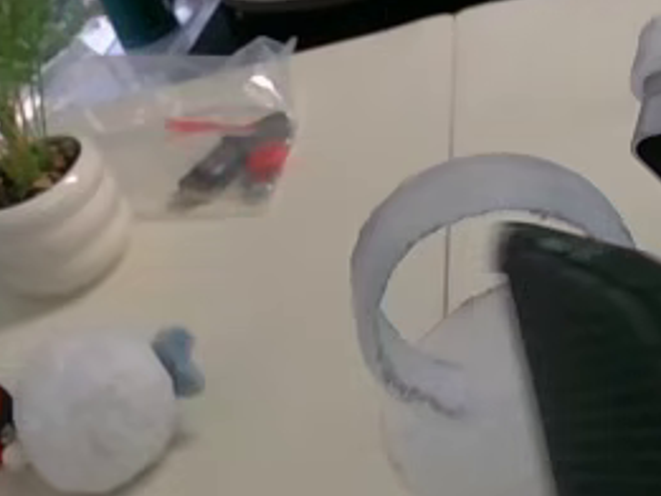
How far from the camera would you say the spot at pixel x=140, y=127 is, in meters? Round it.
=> ~0.70 meters.
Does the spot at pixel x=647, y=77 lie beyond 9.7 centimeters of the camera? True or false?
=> True.
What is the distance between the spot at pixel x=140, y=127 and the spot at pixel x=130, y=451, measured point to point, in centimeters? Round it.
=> ~30 centimeters.
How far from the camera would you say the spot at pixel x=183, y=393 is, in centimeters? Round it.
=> ~48 centimeters.
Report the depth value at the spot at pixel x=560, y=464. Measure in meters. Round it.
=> ~0.10 meters.
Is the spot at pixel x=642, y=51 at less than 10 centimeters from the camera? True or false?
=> False.
